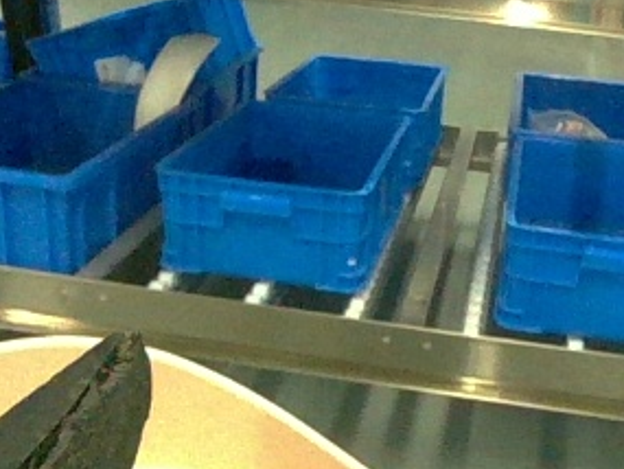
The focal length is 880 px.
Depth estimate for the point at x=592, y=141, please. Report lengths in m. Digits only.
1.50
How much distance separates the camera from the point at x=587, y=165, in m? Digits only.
1.52
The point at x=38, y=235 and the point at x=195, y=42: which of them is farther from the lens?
point at x=195, y=42
